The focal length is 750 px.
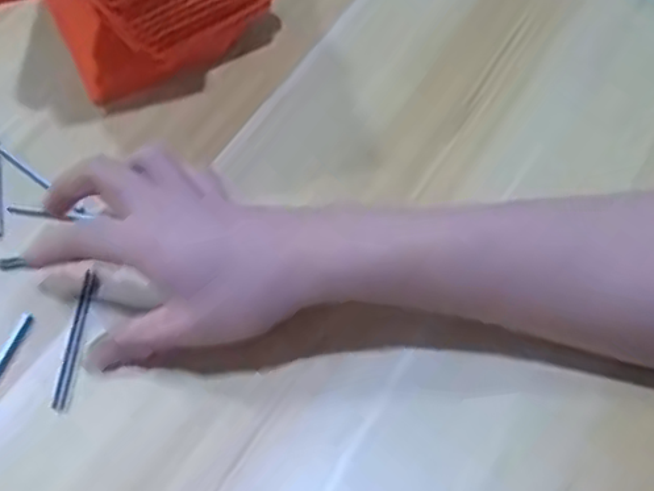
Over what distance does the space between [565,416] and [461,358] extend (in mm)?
56

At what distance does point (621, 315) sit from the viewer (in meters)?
0.347

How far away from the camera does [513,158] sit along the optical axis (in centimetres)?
49.8

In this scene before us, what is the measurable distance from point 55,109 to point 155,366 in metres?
0.220

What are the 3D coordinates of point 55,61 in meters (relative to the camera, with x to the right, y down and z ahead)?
(-0.191, -0.130, 0.533)

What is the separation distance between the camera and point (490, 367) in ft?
1.213

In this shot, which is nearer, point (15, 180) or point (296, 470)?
point (296, 470)

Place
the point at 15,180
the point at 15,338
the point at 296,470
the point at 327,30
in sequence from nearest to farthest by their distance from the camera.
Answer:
the point at 296,470 → the point at 15,338 → the point at 15,180 → the point at 327,30

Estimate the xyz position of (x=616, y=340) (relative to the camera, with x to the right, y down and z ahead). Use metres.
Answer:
(0.138, 0.045, 0.353)

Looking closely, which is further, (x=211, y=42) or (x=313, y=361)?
(x=211, y=42)

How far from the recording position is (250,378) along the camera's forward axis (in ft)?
1.219

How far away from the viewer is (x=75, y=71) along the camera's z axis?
20.47 inches

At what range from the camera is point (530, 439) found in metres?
0.350

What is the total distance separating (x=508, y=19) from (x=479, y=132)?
0.075 m

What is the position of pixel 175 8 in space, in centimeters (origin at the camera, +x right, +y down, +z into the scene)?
(-9.8, -15.3, 48.8)

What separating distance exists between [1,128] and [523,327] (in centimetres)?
37.2

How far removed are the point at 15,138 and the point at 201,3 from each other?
156 millimetres

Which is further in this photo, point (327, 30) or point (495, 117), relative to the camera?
point (327, 30)

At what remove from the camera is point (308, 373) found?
365 mm

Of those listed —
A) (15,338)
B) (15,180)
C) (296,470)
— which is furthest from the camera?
(15,180)

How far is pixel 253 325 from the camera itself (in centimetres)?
36.8

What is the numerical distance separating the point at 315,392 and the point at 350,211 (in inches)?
3.57

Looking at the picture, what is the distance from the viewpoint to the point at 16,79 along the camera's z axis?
539mm
